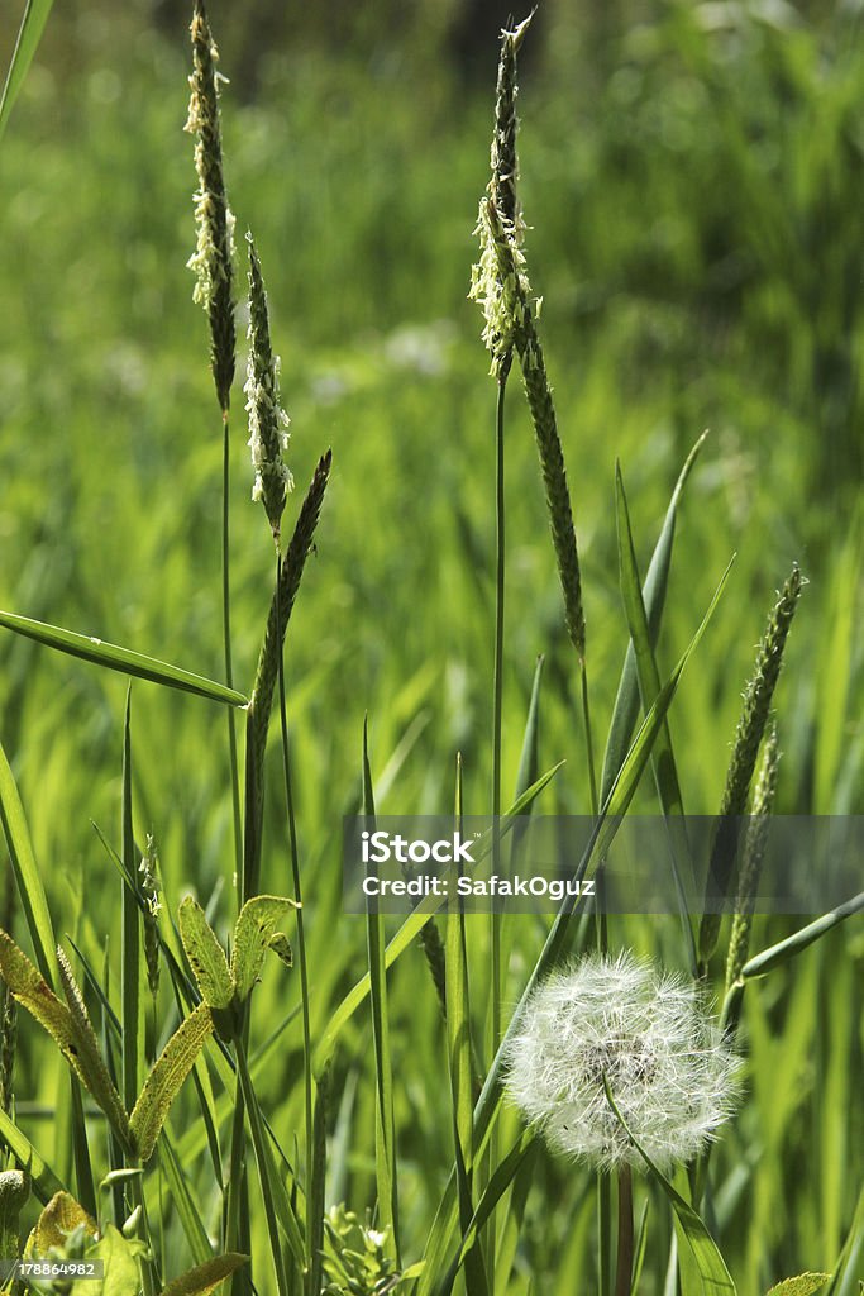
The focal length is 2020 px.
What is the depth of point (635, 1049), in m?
0.438
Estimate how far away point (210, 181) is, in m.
0.393
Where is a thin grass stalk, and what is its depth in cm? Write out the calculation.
Position in the image: (225, 648)
Endpoints: (225, 411), (237, 909)
Size in pixels = √((237 − 225)² + (909 − 411)²) = 498 px
Physical size ≈ 10.6 cm
Distance from the camera = focal length × physical size / size in pixels = 2020 × 10.6 / 498 = 43.0 cm
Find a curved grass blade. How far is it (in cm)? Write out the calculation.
Position in the image: (647, 695)
Endpoints: (615, 466), (693, 971)
Size in pixels = √((693 − 615)² + (971 − 466)²) = 511 px
Physical size ≈ 11.2 cm
Distance from the camera = focal length × physical size / size in pixels = 2020 × 11.2 / 511 = 44.3 cm
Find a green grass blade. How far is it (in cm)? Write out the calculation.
Position in the image: (381, 1047)
Endpoints: (366, 720), (396, 1261)
Size in pixels = √((396 − 366)² + (1261 − 720)²) = 542 px
Physical size ≈ 11.7 cm
Distance from the camera = focal length × physical size / size in pixels = 2020 × 11.7 / 542 = 43.6 cm
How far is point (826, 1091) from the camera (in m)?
0.543
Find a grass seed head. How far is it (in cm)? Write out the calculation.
Position in the image: (265, 401)
Endpoints: (252, 236), (277, 542)
Size in pixels = √((277 − 252)² + (542 − 236)²) = 307 px
Physical size ≈ 5.7 cm
Distance from the camera = focal length × physical size / size in pixels = 2020 × 5.7 / 307 = 37.5 cm
